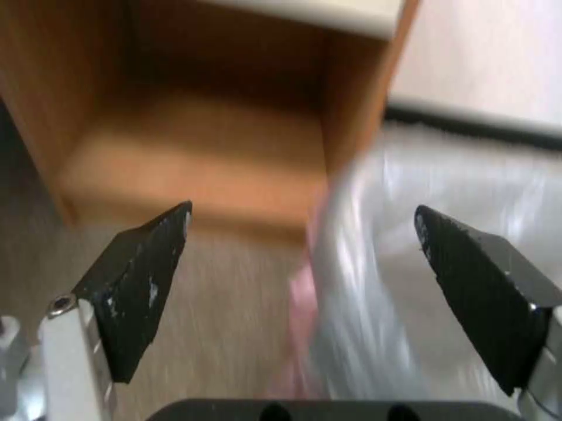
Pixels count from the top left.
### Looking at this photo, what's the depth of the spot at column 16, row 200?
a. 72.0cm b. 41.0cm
b.

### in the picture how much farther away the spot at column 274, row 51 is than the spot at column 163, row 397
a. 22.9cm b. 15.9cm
a.

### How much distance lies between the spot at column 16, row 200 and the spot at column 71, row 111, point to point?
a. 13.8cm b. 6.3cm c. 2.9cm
a.

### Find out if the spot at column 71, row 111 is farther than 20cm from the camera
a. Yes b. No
a.

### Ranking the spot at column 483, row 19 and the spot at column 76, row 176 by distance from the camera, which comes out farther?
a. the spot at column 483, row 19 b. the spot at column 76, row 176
a.

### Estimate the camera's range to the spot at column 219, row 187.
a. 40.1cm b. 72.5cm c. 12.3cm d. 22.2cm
a.

